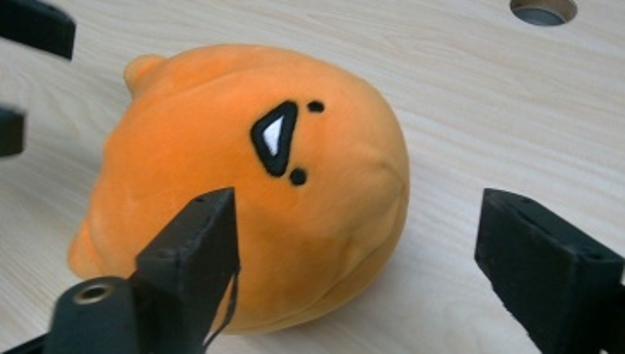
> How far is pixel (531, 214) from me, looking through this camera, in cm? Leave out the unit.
8.0
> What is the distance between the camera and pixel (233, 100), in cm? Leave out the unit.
11.4
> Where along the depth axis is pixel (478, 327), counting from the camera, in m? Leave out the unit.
0.176
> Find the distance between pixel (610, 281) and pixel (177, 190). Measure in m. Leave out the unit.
0.105
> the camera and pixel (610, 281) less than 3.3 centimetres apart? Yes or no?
No
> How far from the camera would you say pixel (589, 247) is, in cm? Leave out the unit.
6.7
